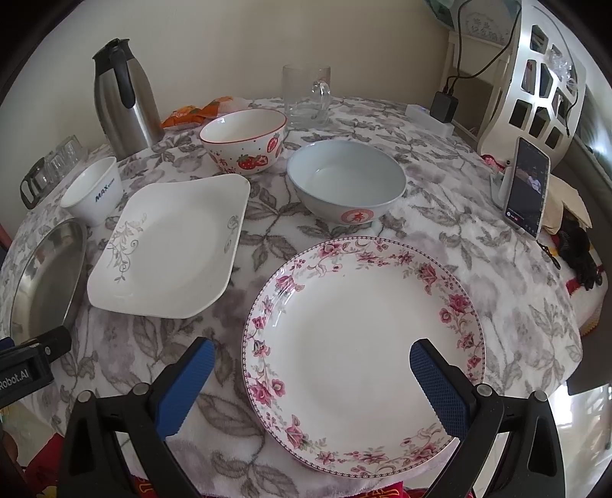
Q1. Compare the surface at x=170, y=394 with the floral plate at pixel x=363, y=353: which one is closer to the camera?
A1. The surface at x=170, y=394.

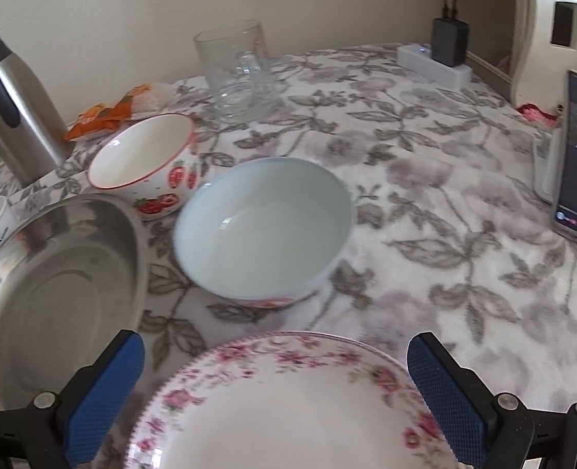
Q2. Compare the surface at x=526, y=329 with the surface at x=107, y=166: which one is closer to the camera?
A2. The surface at x=526, y=329.

